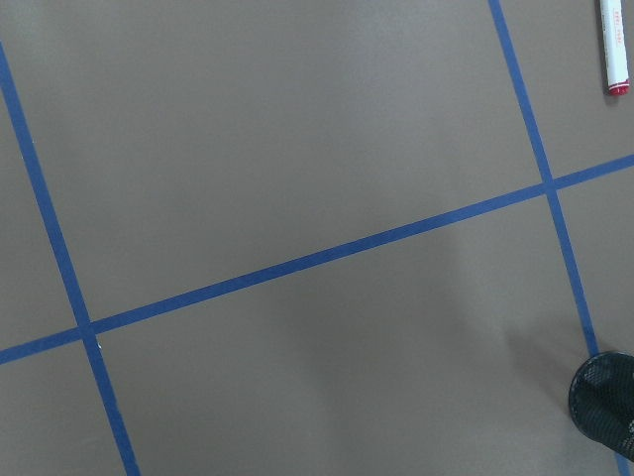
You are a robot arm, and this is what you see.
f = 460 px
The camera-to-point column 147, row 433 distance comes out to 36 cm.
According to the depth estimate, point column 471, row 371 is 40 cm from the camera.
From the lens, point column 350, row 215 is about 38 cm away.
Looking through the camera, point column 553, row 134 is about 40 cm away.
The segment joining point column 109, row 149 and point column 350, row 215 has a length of 20 cm.
